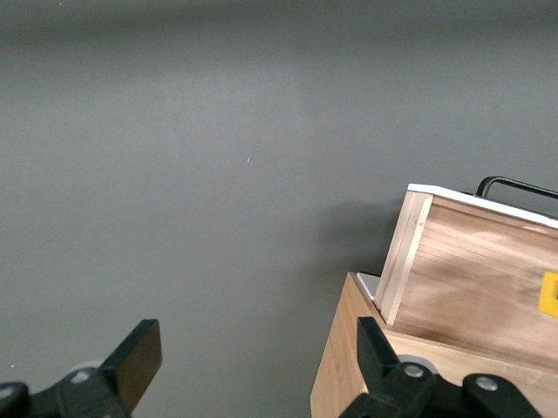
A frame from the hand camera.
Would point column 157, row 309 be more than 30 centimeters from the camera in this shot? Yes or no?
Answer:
Yes.
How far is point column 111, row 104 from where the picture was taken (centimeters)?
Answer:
Around 53.8 centimeters.
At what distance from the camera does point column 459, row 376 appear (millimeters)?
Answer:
Around 385 millimeters.
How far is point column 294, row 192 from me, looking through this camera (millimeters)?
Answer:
Around 559 millimeters.
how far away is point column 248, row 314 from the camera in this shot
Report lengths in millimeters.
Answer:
Around 601 millimeters.
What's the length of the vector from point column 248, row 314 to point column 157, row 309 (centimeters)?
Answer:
Around 16.4 centimeters.
